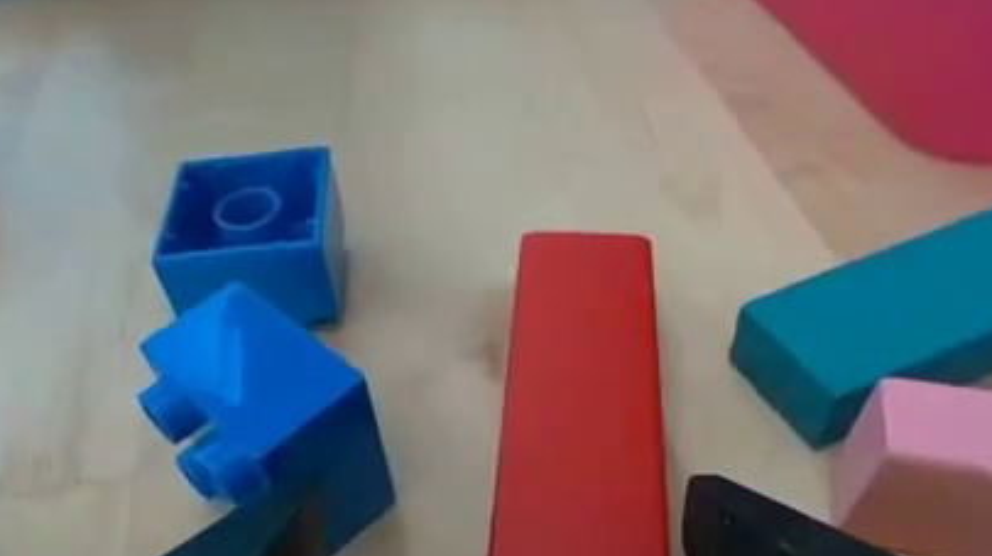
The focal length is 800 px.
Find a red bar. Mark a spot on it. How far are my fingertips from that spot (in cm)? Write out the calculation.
Where the fingertips would meet: pixel (503, 524), depth ~ 11.0 cm
Red bar: pixel (579, 434), depth ~ 12.0 cm
Ahead = object depth - fingertip depth = 12.0 - 11.0 = 1.0 cm
Right of the fingertips ~ 1.2 cm
Down from the fingertips ~ -1.2 cm
Distance = sqrt(ahead**2 + right**2 + down**2) = sqrt(1.0**2 + 1.2**2 + (-1.2)**2) = 2.0 cm
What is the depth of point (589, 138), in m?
0.194
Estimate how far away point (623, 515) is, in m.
0.111
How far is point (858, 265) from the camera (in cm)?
13.7
